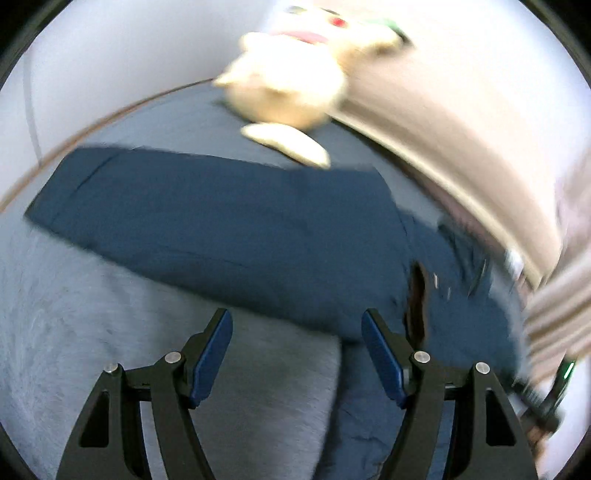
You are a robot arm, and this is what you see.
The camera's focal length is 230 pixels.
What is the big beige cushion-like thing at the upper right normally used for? It looks like a pillow or cushion, which is normally used for resting the head or leaning on.
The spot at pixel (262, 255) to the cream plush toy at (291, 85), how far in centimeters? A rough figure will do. 23 cm
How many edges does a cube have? Twelve edges
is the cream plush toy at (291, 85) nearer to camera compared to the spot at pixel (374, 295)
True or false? false
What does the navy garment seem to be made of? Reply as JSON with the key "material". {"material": "fabric"}
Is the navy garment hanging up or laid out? The navy garment is laid out flat on the bed with a sleeve stretched to the side.
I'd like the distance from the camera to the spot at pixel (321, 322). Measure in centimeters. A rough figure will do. 15 cm
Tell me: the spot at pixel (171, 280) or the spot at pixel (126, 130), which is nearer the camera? the spot at pixel (171, 280)
